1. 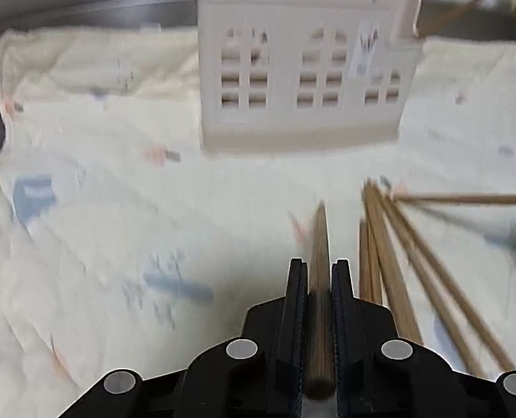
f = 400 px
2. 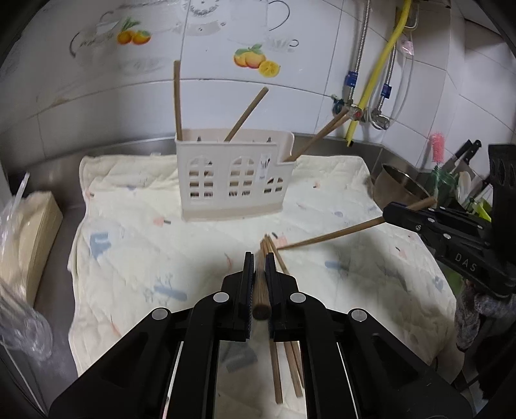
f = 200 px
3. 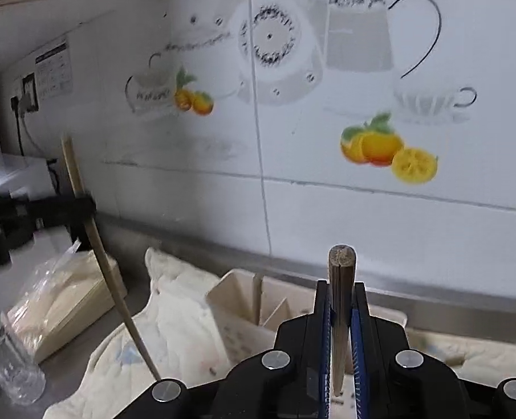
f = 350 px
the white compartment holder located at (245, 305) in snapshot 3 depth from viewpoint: 39.2 centimeters
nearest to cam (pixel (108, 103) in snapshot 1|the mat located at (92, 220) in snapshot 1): The mat located at (92, 220) in snapshot 1
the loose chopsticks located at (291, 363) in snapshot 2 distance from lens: 17.0 centimeters
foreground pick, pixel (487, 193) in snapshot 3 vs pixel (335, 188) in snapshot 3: Pixel (487, 193) in snapshot 3
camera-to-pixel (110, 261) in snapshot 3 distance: 60.1 centimeters
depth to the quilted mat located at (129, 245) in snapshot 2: 25.7 centimeters
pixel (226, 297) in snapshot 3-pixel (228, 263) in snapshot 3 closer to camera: Pixel (226, 297) in snapshot 3
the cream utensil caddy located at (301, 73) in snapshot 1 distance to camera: 29.5 centimeters
